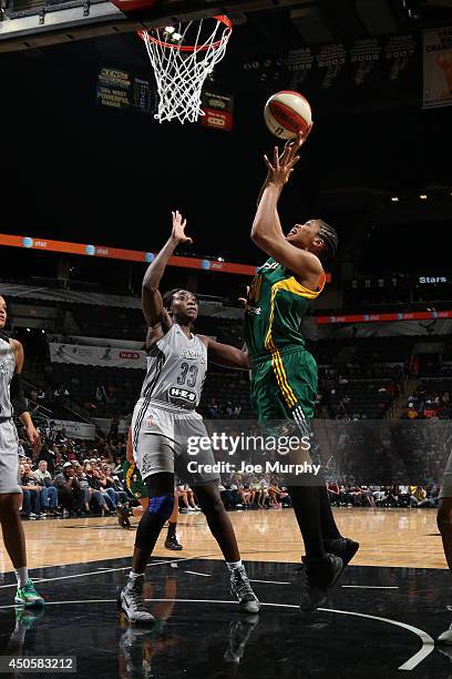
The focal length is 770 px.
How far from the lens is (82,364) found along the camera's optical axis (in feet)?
92.2

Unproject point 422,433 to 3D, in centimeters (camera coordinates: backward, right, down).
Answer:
(-2444, 623, 297)

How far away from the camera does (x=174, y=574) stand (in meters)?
6.33

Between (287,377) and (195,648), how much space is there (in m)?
1.41

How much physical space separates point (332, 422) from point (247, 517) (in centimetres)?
957

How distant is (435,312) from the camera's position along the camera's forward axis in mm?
32469

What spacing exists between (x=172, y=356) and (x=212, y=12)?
11.5 ft

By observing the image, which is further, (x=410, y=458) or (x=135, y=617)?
(x=410, y=458)

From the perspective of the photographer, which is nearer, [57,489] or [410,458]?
[57,489]

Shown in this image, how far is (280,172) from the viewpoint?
403 cm

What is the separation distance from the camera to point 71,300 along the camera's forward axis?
29344 millimetres

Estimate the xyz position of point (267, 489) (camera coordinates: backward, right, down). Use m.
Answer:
(-20.77, 1.12, 4.04)

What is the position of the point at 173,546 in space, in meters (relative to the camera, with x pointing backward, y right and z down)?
(-8.64, -0.59, 2.32)

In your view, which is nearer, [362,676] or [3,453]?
[362,676]

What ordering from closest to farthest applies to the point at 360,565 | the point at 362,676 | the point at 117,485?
the point at 362,676, the point at 360,565, the point at 117,485

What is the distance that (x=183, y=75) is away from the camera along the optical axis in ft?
41.9

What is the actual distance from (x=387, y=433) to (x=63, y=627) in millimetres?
22120

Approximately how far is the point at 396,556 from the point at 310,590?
182 inches

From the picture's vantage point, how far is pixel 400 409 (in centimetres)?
2956

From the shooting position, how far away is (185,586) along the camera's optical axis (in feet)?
18.5

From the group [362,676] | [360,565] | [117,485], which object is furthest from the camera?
[117,485]

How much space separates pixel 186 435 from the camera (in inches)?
187

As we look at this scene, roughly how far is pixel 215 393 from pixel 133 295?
530 cm
